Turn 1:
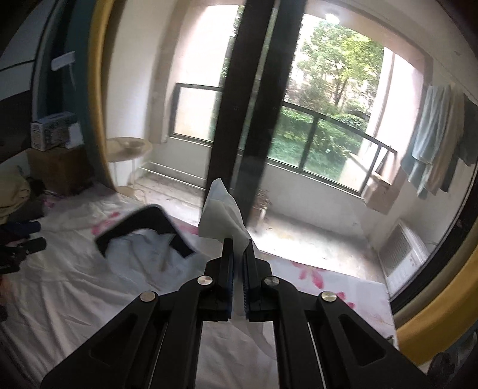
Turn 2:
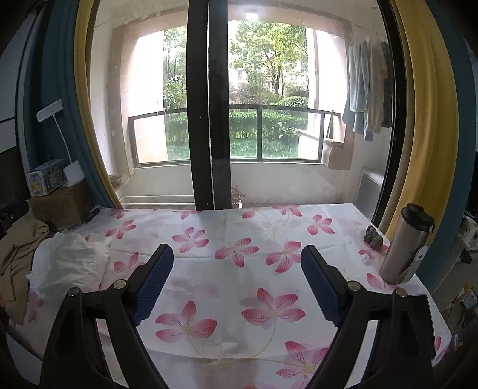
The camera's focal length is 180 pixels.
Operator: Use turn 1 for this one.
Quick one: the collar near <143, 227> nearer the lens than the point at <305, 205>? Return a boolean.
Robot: true
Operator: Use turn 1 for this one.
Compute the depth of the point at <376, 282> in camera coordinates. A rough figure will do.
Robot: 14 inches
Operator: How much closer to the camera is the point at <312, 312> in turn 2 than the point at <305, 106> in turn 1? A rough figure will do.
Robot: 46 inches
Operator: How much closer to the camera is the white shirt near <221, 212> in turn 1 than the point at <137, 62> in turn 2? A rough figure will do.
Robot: 16 inches
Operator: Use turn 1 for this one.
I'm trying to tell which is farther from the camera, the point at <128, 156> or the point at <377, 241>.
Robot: the point at <377, 241>
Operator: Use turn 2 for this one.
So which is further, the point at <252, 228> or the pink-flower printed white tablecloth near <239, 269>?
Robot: the point at <252, 228>
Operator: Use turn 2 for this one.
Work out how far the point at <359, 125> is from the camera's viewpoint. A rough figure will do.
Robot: 41 inches
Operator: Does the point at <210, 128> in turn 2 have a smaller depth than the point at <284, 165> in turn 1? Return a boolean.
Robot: true
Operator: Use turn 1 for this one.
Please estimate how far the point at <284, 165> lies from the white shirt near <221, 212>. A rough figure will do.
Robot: 66 inches
